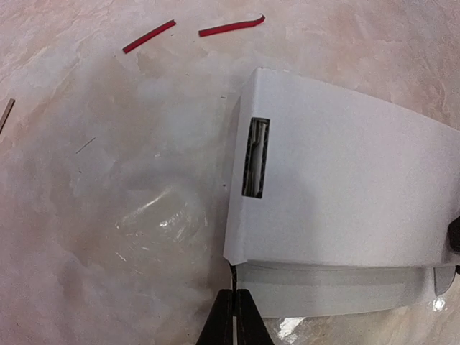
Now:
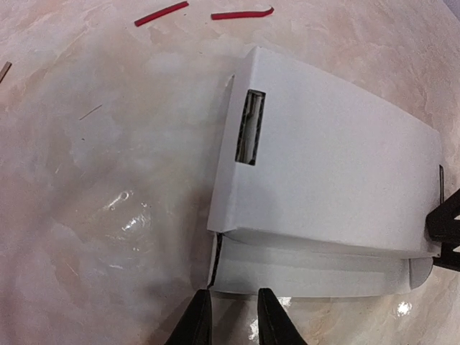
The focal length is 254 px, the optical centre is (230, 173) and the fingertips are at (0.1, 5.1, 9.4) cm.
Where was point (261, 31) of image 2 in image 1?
[253, 43]
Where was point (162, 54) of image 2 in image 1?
[150, 80]
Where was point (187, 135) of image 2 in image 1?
[183, 161]
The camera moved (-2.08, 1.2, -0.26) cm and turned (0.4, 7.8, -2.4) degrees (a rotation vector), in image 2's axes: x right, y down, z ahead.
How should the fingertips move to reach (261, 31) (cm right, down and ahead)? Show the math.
Same point in image 1: (253, 43)
Lens distortion: significant, but it mostly cancels in the depth
Corrected for the turn = (253, 43) rotated by (-0.4, -7.8, 2.4) degrees = (224, 46)
Shift in x = 224 - 261 = -37 px
Pixels from centre = 224 - 230 = -6 px
Depth = (focal length × move right - pixels from centre × move ahead) / shift = (254 × (-2.08) - (-6) × (-0.26)) / (-37) = (-528.32 - 1.56) / (-37) = -529.88 / (-37) = 14.3 cm
Right of the camera ≈ 2.0 cm
Down from the camera ≈ -8.9 cm
Offset = (right, down, depth) - fingertips = (2.0, -8.9, 14.3) - (0.1, 5.1, 9.4) = (1.9, -14.0, 4.9) cm
Between the fingers? no
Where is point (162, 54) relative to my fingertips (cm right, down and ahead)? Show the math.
Same point in image 1: (150, 80)
Lens distortion: significant, but it mostly cancels in the depth
Corrected for the turn = (150, 80) rotated by (-0.4, -7.8, 2.4) degrees = (115, 73)
Shift in x = 115 - 162 = -47 px
Pixels from centre = 115 - 230 = -115 px
Depth = (focal length × move right - pixels from centre × move ahead) / shift = (254 × (-2.08) - (-115) × (-0.26)) / (-47) = (-528.32 - 29.9) / (-47) = -558.22 / (-47) = 11.9 cm
Right of the camera ≈ -3.5 cm
Down from the camera ≈ -6.2 cm
Offset = (right, down, depth) - fingertips = (-3.5, -6.2, 11.9) - (0.1, 5.1, 9.4) = (-3.6, -11.3, 2.5) cm
Between the fingers? no
